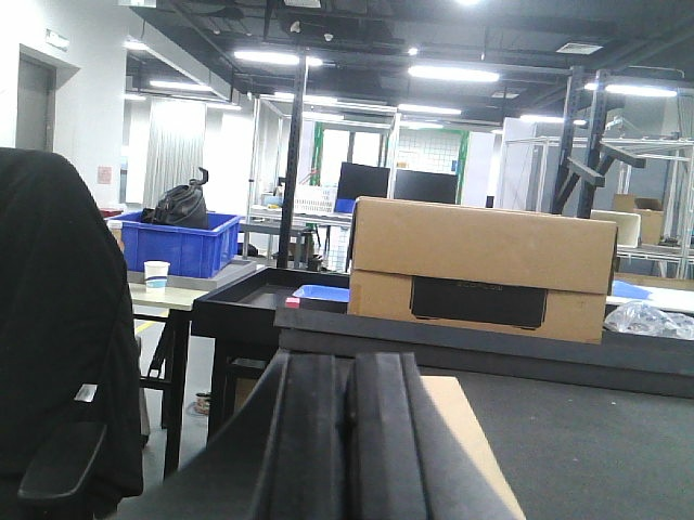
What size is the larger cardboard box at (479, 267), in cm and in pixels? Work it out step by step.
Real span ≈ 46.6 cm
Endpoints: (352, 253), (608, 283)
Apparent span = √((608 − 352)² + (283 − 253)²) = 258 px
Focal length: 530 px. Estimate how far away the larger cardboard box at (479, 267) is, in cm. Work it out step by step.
Depth = focal length × real span ÷ apparent span = 530 × 46.6 ÷ 258 = 95.7 cm
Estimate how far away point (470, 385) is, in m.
0.904
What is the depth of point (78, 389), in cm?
93.4
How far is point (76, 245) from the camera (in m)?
0.988
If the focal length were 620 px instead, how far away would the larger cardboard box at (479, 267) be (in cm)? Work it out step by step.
Depth = focal length × real span ÷ apparent span = 620 × 46.6 ÷ 258 = 112.0 cm
